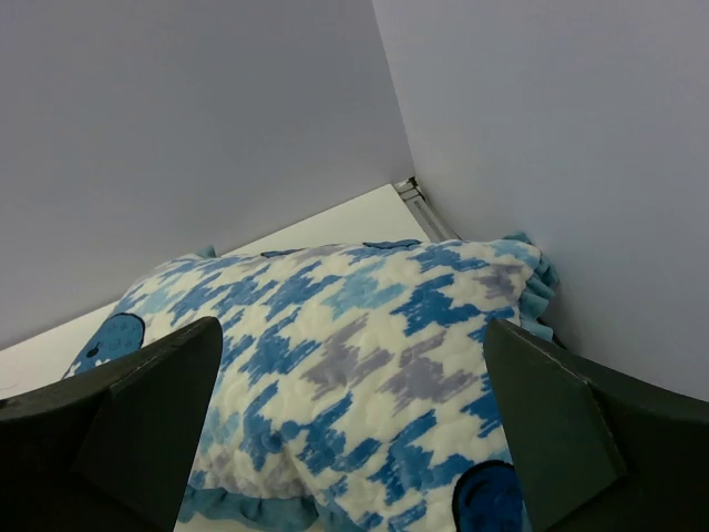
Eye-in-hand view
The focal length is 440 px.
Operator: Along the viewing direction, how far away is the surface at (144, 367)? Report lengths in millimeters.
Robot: Roughly 97 millimetres from the viewpoint.
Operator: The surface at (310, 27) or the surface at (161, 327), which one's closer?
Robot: The surface at (161, 327) is closer to the camera.
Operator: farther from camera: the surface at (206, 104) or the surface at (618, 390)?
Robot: The surface at (206, 104) is the more distant one.
